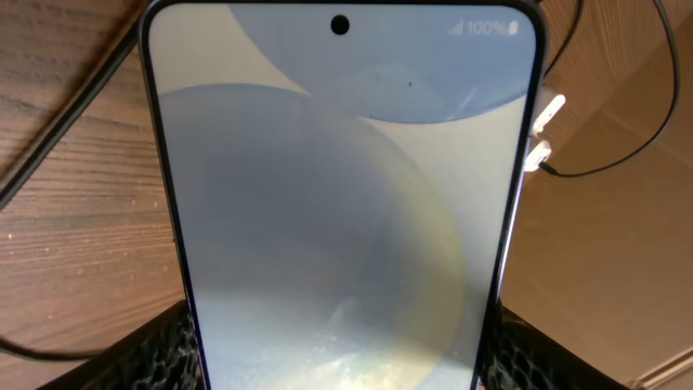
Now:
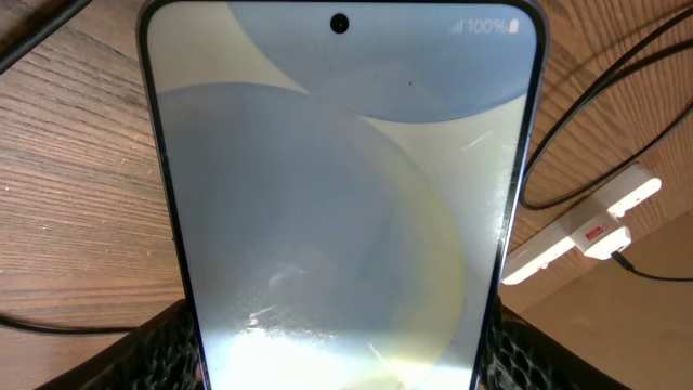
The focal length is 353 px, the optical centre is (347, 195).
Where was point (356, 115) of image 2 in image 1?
moved
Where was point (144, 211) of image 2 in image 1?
[155, 236]
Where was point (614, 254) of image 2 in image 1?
[540, 164]
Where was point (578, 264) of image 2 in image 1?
hidden
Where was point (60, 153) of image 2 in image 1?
[84, 210]
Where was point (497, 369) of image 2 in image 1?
on the gripper
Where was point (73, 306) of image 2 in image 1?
[111, 329]
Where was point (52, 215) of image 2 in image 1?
[84, 260]
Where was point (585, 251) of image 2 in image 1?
hidden
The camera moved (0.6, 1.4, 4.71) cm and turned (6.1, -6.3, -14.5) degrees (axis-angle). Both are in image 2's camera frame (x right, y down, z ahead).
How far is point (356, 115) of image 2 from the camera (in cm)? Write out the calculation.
Match in image 1: it moved, so can't triangulate
Depth by eye ≈ 6.7 cm
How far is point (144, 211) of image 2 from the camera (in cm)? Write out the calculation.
Match in image 1: (155, 236)
Lens distortion: small
Without the rotation = (155, 236) rotated by (-6.1, 6.3, 14.5) degrees = (192, 228)
Parallax in x = 192 − 144 = 48 px
Pixels from centre = 192 − 347 = -155 px
Depth = (focal length × move right − pixels from centre × move ahead) / parallax = (353 × 0.6 − (-155) × 4.71) / 48 = (211.8 − (-730.05)) / 48 = 941.85 / 48 = 19.6 cm
